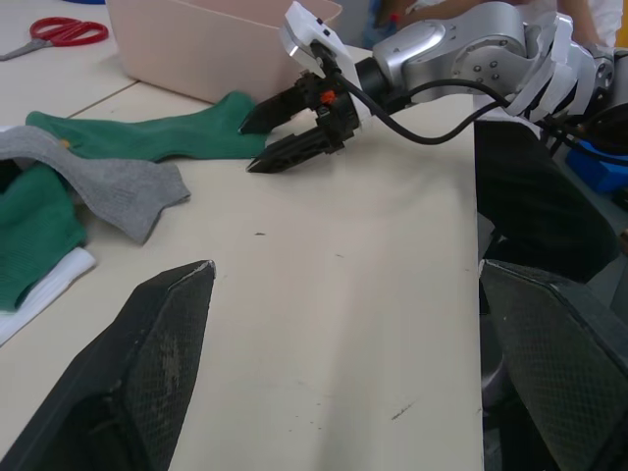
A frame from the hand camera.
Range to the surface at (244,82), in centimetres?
About 37.7 cm
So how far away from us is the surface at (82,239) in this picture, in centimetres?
About 26.1 cm
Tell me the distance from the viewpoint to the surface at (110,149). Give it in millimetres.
About 321 mm
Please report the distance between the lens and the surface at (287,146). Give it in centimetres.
About 33.0 cm
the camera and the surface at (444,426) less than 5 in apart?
No
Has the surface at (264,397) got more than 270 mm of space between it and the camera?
No
